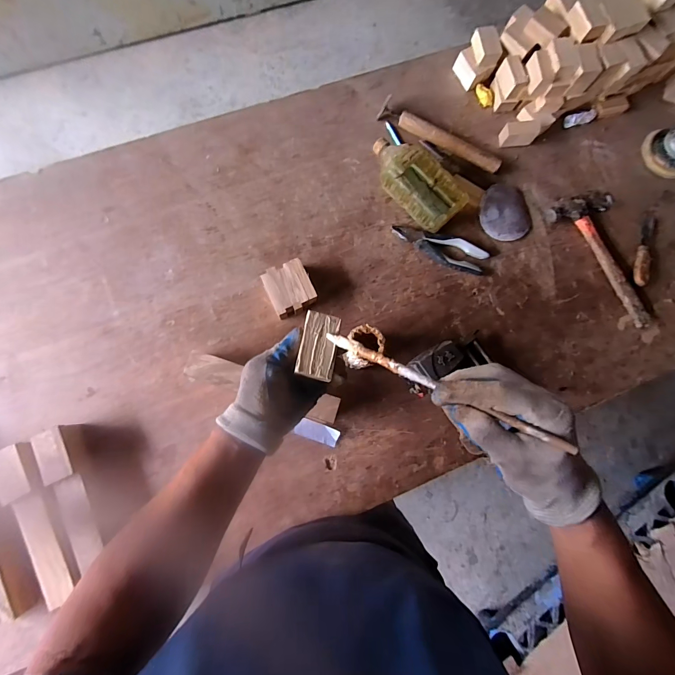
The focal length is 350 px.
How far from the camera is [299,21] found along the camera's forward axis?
62.49 inches

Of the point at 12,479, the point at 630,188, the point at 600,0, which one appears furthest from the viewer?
the point at 630,188

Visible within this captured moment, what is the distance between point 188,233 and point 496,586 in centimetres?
155.6

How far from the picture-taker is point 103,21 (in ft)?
4.463

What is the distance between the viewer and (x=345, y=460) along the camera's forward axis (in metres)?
0.623

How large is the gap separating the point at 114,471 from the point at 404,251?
65.8 cm

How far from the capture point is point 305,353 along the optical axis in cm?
41.5

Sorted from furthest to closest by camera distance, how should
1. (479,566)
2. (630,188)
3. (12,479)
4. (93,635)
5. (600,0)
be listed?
1. (479,566)
2. (630,188)
3. (600,0)
4. (12,479)
5. (93,635)

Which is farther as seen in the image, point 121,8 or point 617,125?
point 121,8

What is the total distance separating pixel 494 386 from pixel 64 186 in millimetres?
811

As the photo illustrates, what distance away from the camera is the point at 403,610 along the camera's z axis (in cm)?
28.4

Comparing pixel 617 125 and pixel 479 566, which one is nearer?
pixel 617 125

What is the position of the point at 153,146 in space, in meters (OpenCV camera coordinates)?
(-0.367, -0.380, 0.675)

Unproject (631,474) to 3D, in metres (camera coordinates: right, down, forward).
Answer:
(1.137, 0.530, 1.381)

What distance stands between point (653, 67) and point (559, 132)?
23.8cm

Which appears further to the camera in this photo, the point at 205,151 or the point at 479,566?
the point at 479,566

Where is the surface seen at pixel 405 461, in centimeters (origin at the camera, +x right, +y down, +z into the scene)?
(12.2, 22.4, 63.1)

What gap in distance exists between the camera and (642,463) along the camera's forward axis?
1.396 metres

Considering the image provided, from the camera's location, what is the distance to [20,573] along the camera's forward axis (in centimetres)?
52.1

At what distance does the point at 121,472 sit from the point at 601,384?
888mm

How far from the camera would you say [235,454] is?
0.379 metres

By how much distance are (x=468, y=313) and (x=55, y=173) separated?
84.6 centimetres

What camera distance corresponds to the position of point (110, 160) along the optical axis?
0.663m
